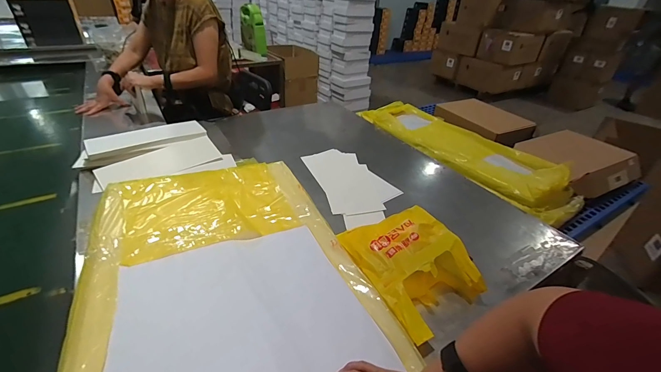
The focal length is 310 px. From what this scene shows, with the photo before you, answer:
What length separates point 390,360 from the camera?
0.479 m

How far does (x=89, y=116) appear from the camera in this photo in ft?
4.204

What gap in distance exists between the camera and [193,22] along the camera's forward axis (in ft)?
4.202

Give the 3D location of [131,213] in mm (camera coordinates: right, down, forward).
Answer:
(-440, 60, 692)

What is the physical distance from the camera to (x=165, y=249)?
0.611m

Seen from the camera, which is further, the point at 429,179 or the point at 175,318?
the point at 429,179

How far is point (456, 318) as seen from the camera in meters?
0.595

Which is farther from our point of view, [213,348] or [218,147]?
[218,147]

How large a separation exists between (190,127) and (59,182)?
40.1cm

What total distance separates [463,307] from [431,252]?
122 millimetres

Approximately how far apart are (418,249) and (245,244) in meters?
0.360

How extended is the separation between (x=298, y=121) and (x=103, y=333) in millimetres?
1038

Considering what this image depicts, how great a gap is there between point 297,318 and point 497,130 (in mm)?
1220

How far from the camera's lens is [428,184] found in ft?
3.344

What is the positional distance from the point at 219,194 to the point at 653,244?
208.5 cm

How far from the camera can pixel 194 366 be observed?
44.2cm

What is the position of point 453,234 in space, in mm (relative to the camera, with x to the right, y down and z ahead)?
(258, 103, 660)

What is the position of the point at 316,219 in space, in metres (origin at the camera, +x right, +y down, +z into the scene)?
(-0.032, 0.078, 0.734)

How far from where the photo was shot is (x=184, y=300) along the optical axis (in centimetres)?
52.8

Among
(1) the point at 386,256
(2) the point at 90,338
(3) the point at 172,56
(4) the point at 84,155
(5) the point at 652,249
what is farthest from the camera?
(5) the point at 652,249

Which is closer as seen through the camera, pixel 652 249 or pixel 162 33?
pixel 162 33

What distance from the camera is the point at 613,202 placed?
1.058 meters

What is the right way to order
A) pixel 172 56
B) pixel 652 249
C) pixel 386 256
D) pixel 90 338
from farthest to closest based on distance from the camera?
pixel 652 249
pixel 172 56
pixel 386 256
pixel 90 338
